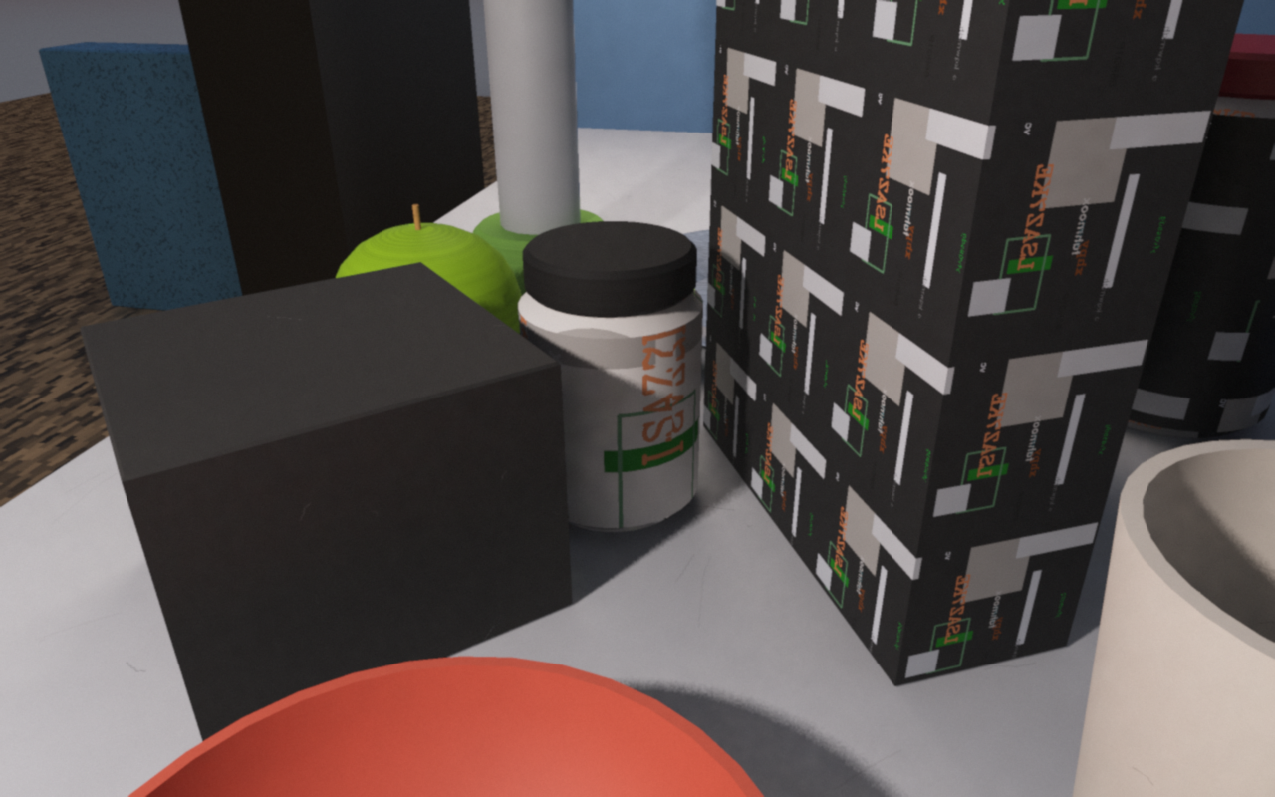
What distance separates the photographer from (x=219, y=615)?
21.9 cm

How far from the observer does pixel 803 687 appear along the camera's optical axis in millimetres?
253

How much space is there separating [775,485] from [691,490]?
3.0 cm

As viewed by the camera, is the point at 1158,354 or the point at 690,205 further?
the point at 690,205

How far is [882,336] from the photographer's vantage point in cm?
23.3

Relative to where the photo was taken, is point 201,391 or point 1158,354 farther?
point 1158,354

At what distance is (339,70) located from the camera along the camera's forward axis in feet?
5.310

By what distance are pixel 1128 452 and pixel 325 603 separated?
30.8 cm

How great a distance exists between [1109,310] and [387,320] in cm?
19.4

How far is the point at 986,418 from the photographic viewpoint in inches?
8.56

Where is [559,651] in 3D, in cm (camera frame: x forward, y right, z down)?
(26.6, -2.3, 7.4)

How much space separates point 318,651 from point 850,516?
0.151 m

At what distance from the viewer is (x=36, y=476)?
149.4cm

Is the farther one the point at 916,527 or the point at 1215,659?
the point at 916,527

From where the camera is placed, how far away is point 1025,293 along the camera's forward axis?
20.4 centimetres

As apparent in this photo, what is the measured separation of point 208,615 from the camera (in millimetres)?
217

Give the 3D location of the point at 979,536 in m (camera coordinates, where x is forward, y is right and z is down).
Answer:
(0.235, 0.088, 0.036)
